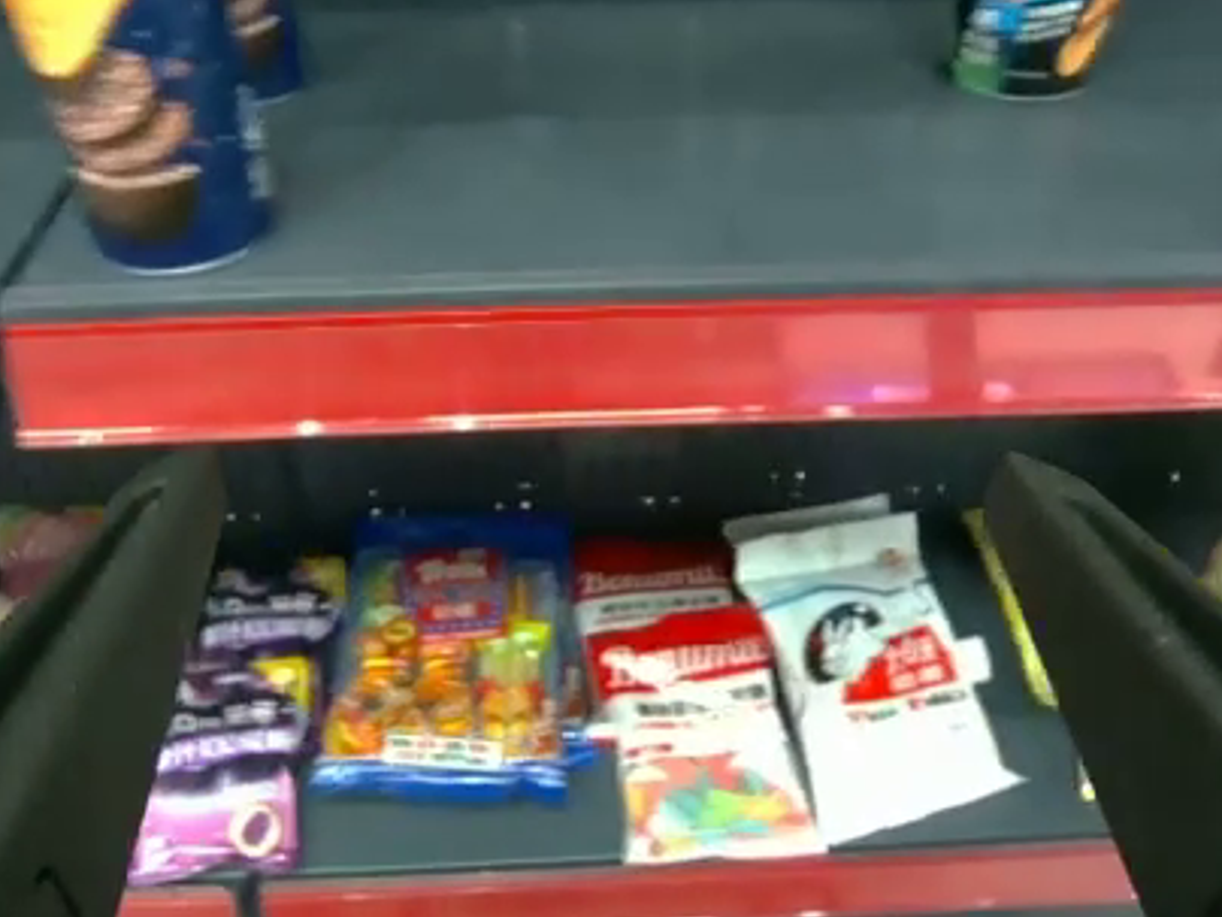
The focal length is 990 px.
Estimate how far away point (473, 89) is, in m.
0.45
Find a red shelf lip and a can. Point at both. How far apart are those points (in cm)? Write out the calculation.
Red shelf lip: pixel (972, 355), depth ≈ 32.6 cm
Can: pixel (1017, 52), depth ≈ 41.9 cm
Offset across the image ≈ 15.9 cm
Depth offset = 41.9 - 32.6 = 9.3 cm
Total distance = sqrt(offset across the image^2 + depth offset^2) = sqrt(15.9^2 + 9.3^2) = 18.4 cm
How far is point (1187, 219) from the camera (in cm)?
35.0
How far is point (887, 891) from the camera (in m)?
0.63
